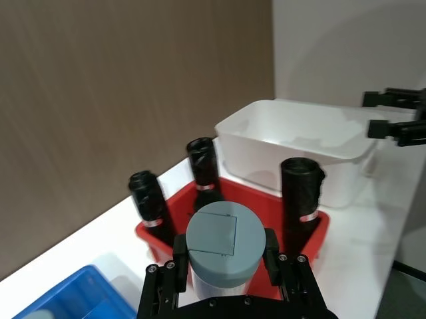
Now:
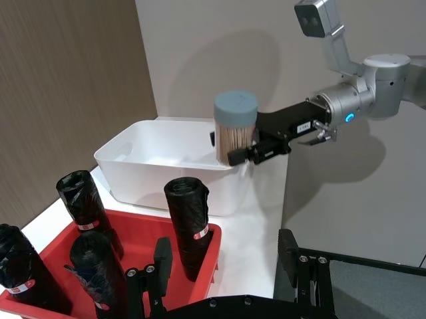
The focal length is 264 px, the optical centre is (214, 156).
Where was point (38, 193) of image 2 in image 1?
[167, 154]
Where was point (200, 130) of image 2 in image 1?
[318, 115]
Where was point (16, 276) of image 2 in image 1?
[151, 213]
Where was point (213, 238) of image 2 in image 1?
[319, 226]
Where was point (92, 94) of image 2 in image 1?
[220, 72]
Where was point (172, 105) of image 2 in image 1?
[292, 87]
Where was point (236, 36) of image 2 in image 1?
[382, 11]
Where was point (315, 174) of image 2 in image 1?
out of view
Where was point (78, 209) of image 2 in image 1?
[199, 171]
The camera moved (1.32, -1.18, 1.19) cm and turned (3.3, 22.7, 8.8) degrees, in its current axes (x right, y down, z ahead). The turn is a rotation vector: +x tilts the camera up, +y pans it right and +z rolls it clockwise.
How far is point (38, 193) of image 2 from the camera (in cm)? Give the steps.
Same point in image 1: (167, 154)
Lens distortion: small
With the camera's turn undone = (167, 154) rotated by (-3.3, -22.7, -8.8) degrees = (46, 188)
Parallax in x = 46 - 38 = 8 px, too small to triangulate
Depth by eye: about 55.6 cm
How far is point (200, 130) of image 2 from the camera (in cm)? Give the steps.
Same point in image 1: (318, 115)
Lens distortion: small
With the camera's turn undone = (318, 115) rotated by (-3.3, -22.7, -8.8) degrees = (203, 126)
Parallax in y = 126 - 130 = -4 px, too small to triangulate
Depth by eye: about 64.0 cm
